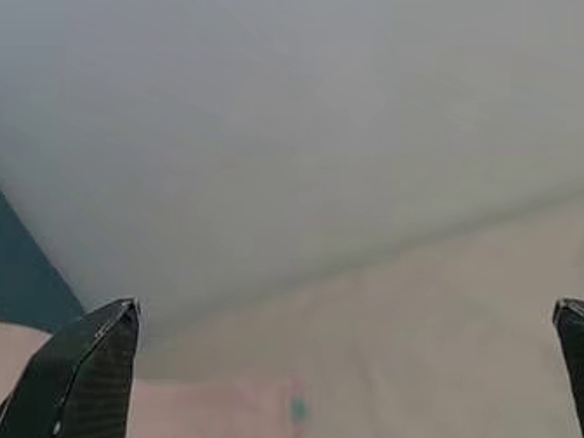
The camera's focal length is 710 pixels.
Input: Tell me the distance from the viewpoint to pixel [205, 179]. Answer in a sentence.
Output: The depth of pixel [205, 179] is 892 millimeters.
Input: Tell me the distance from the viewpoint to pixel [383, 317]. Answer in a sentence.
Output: The depth of pixel [383, 317] is 853 millimeters.
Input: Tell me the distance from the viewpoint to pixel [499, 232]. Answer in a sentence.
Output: The depth of pixel [499, 232] is 901 millimeters.
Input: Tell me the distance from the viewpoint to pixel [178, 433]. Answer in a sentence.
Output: The depth of pixel [178, 433] is 592 millimeters.
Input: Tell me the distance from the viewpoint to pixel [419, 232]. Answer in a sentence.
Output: The depth of pixel [419, 232] is 905 millimeters.
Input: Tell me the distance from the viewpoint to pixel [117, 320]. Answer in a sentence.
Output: The depth of pixel [117, 320] is 104 millimeters.
